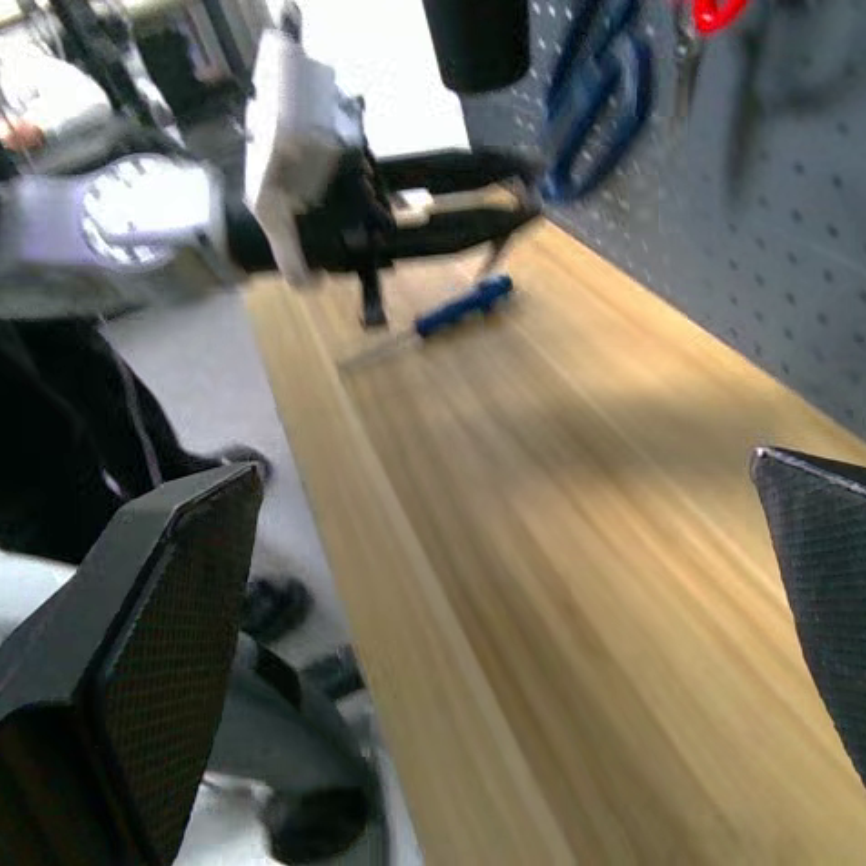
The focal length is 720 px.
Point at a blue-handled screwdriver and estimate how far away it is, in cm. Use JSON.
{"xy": [493, 290], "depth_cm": 57.7}
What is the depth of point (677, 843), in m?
0.259
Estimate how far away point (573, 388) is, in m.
0.470
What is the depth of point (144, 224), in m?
0.342
